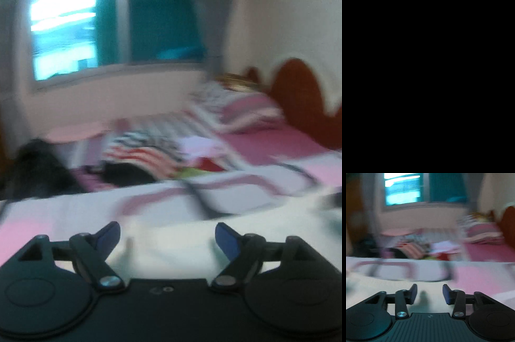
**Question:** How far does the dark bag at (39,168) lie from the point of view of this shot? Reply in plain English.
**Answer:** Around 54.3 cm.

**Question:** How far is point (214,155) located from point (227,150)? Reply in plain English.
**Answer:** It's about 12.6 cm.

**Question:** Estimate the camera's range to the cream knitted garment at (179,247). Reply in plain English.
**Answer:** I'd say 19.5 cm.

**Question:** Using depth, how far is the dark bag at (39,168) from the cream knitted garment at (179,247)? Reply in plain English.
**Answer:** Roughly 56.9 cm in a straight line.

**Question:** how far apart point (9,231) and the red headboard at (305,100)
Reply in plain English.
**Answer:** approx 163.2 cm

